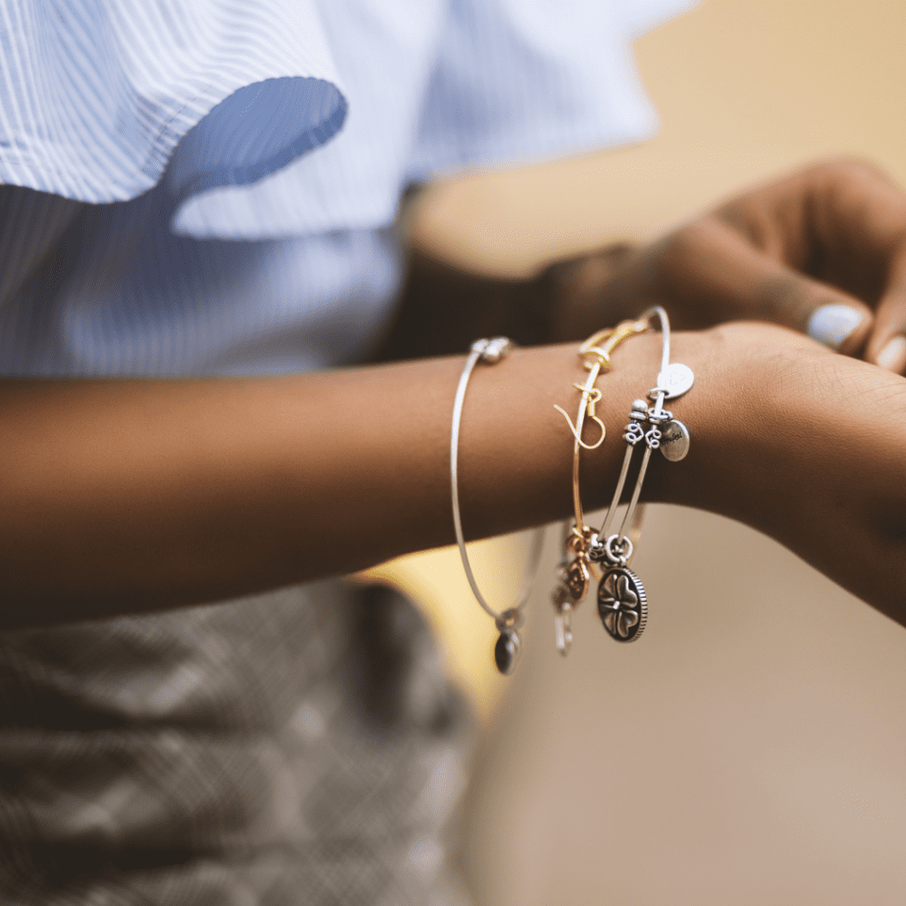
Query: what depth is the oval silver charm at pixel (623, 604) at
Measure in cm. Number only.
Result: 24.1
Query: Camera distance of the silver bangle at pixel (513, 611) in cm? Number only.
Result: 27.1
Query: Distance of the gold bangle at pixel (579, 529) relative to the oval silver charm at pixel (623, 604) in cm? Number only.
Result: 2.0
Query: is the gold bangle at pixel (579, 529) closer than 12 cm to the camera
Result: No.
Query: Seen from the camera, which is farther off, the spot at pixel (824, 511) or the spot at pixel (871, 250)?
Result: spot at pixel (871, 250)
